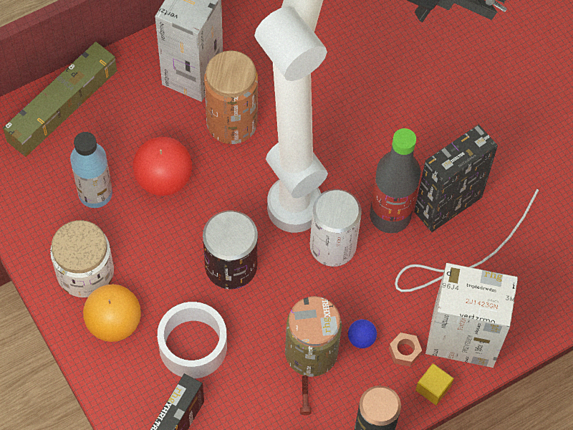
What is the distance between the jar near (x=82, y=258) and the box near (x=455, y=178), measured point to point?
1.7 feet

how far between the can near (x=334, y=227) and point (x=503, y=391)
2.7 feet

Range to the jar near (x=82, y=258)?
6.9 feet

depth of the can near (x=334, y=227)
6.9 feet

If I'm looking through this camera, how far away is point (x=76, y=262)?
6.9 feet

